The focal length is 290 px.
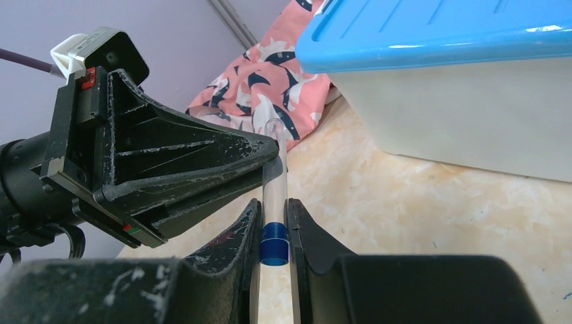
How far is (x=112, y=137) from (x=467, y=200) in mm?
323

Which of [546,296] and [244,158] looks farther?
[546,296]

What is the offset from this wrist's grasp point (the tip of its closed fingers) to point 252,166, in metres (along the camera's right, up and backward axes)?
(-0.014, 0.019, -0.004)

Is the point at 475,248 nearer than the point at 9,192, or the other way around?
the point at 9,192

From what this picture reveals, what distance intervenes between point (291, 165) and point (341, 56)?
0.856 ft

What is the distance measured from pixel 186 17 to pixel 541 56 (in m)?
0.721

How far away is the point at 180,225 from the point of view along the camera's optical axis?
6.65 inches

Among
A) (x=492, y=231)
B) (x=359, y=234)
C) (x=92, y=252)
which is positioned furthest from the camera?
(x=92, y=252)

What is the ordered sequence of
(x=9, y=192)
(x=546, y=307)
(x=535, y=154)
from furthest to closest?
(x=535, y=154) > (x=546, y=307) > (x=9, y=192)

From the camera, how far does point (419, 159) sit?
36.2 centimetres

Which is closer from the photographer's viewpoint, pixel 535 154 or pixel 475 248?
pixel 535 154

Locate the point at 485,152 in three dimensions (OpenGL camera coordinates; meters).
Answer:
(0.194, 0.011, -0.280)

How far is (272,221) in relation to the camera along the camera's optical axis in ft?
0.415

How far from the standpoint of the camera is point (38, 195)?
5.89 inches

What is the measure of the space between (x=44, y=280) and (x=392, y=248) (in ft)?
1.079

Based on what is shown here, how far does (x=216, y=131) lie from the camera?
16.5 cm

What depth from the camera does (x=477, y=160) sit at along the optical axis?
0.298m

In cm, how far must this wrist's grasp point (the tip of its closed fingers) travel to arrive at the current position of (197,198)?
4.7

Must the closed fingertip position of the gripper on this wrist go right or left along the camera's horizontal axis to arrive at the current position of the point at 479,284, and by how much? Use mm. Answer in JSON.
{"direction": "right", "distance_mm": 25}

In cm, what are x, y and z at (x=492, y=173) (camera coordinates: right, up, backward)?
(21.8, -1.0, -30.4)

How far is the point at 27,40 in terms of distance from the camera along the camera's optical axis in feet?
1.705

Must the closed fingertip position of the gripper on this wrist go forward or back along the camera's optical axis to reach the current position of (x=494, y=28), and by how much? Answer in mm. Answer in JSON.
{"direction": "forward", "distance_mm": 20}

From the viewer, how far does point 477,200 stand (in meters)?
0.297

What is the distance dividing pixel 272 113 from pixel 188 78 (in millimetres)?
339

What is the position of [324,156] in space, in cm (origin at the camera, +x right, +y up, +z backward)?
(5.9, 1.1, -45.9)

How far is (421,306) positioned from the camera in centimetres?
3.0

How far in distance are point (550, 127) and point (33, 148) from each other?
34.0 cm
